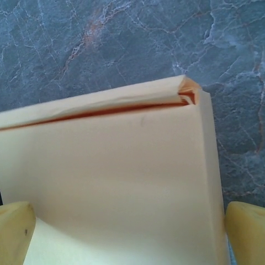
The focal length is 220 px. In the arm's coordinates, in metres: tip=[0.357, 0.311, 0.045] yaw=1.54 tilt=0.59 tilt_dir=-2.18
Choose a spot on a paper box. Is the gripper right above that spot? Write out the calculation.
Paper box: at (104, 165)
Spot straight below the gripper: (129, 211)
Error right in the picture ~ -0.003 m
Error up in the picture ~ 0.024 m
Picture right, in the arm's axes = (cos(yaw), sin(yaw)) = (cos(1.54), sin(1.54)) = (0.031, 1.000)
Picture up, in the arm's axes = (-sin(yaw), cos(yaw)) = (-1.000, 0.031)
Move = error right * picture right + error up * picture up = -0.003 * (0.031, 1.000) + 0.024 * (-1.000, 0.031) = (-0.024, -0.002) m
Target = tip + move = (0.357, 0.311) + (-0.024, -0.002) = (0.333, 0.309) m
Distance to move = sqrt((-0.024)**2 + (-0.002)**2) = 0.024 m
Lined up (within 0.02 m)? 0.024 >= 0.02, so no
